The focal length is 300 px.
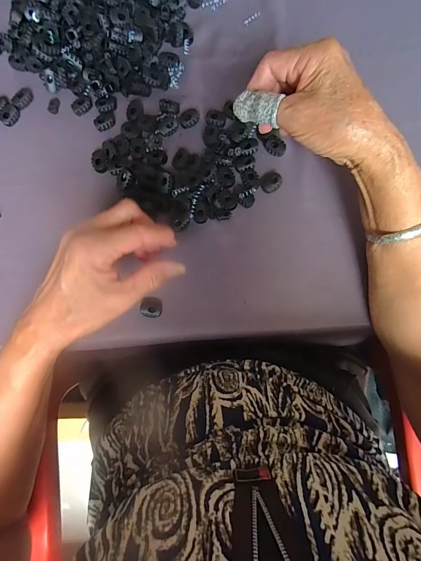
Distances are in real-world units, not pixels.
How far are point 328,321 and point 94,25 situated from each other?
1.356 ft

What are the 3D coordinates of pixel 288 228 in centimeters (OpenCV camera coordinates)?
(8.4, -5.5, 32.0)

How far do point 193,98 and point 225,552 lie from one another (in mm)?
399

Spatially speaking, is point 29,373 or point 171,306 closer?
point 29,373

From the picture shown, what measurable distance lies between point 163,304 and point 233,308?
0.244 feet

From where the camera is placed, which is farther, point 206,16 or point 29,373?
point 206,16

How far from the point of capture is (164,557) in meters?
0.180

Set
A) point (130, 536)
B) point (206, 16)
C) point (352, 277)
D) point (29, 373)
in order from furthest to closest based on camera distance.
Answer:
point (206, 16)
point (352, 277)
point (29, 373)
point (130, 536)

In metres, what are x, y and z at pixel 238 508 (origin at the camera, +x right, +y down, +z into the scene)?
(0.018, 0.150, 0.198)

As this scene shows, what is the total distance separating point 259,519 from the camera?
0.626 feet

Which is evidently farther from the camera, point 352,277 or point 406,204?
point 352,277

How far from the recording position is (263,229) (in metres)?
0.321

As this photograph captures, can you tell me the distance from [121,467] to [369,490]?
219 millimetres

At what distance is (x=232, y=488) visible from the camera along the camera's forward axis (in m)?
0.214

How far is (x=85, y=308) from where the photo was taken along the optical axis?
225 mm

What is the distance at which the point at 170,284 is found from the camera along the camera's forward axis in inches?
12.62

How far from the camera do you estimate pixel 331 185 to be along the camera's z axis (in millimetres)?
318

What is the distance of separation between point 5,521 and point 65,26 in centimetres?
49.5

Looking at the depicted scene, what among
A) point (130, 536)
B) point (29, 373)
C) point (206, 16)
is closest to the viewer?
point (130, 536)

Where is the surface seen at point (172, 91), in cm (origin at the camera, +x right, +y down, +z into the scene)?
(-4.2, -21.3, 33.8)

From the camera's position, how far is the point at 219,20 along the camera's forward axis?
345 mm

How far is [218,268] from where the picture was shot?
322 mm

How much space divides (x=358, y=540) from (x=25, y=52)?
20.97 inches
